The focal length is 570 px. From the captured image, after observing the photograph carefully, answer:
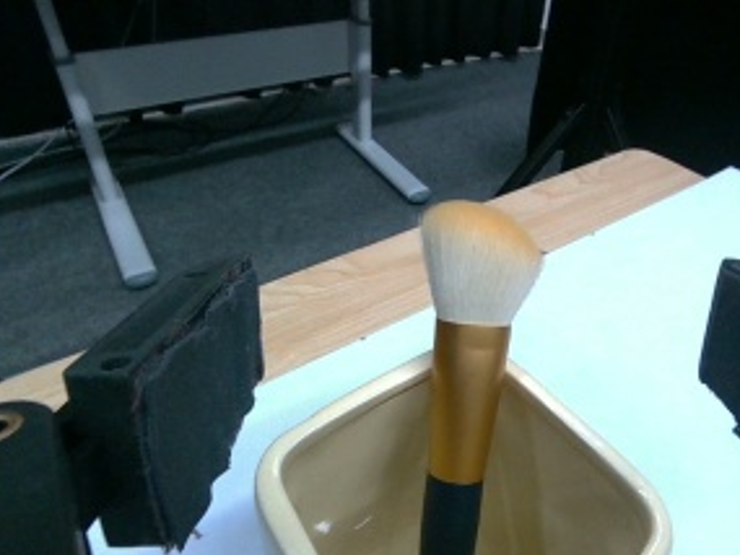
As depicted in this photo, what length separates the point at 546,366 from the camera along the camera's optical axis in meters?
0.310

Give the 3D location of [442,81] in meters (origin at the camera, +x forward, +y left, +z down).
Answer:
(2.288, -0.303, -0.806)

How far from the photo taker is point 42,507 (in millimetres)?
54

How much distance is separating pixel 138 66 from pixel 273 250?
566mm

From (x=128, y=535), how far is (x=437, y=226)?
103 millimetres

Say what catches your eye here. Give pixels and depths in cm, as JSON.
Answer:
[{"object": "makeup brush", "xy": [471, 348], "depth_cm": 15.1}, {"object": "cup", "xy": [582, 478], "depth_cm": 15.1}]

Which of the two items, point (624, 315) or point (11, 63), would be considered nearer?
point (624, 315)

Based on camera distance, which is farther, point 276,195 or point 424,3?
point 424,3

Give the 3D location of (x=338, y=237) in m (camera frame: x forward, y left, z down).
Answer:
(1.474, 0.075, -0.104)

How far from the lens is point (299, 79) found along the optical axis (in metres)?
1.652

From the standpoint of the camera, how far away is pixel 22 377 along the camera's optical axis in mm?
341

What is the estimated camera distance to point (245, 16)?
1.781 metres

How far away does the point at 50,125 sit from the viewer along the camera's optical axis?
1883 mm

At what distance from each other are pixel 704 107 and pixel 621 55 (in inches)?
10.04

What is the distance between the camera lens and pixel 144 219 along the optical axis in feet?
5.075

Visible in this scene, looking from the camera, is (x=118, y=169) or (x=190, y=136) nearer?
(x=118, y=169)

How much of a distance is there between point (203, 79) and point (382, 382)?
1.558 meters

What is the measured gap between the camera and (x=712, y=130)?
1039 millimetres
